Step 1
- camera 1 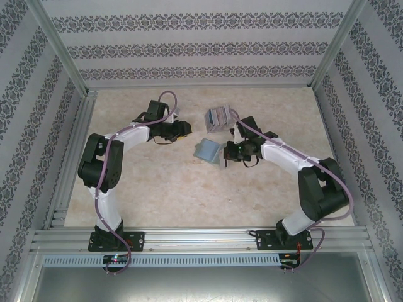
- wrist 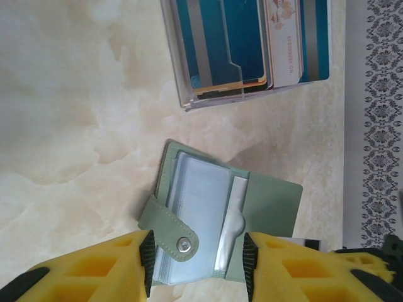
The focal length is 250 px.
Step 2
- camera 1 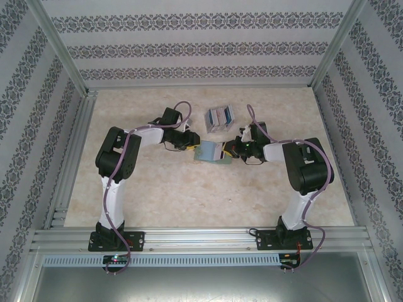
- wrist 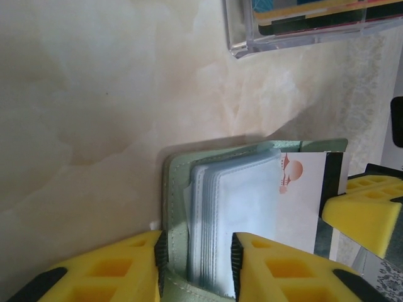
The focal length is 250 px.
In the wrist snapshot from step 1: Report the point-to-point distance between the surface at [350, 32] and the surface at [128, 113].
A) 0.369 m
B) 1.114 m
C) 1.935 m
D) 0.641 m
D)
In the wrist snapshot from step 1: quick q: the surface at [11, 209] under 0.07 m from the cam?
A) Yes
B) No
B)
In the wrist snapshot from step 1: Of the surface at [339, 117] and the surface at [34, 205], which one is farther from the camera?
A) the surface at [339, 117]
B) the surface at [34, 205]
A)
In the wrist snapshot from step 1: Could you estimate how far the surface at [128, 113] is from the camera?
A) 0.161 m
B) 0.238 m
A)
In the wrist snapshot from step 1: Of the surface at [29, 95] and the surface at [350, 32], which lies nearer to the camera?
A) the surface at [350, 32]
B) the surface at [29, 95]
B)
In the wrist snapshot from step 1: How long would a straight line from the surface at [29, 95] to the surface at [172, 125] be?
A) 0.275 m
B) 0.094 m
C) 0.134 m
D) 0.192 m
B)
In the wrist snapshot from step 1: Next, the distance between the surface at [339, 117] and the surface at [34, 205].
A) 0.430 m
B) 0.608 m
B)
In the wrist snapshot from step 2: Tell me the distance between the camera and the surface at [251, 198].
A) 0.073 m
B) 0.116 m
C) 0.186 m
B)
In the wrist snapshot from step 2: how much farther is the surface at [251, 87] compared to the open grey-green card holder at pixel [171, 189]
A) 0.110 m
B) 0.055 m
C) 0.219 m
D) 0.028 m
D)
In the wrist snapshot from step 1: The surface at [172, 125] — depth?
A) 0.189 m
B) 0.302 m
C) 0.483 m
A)
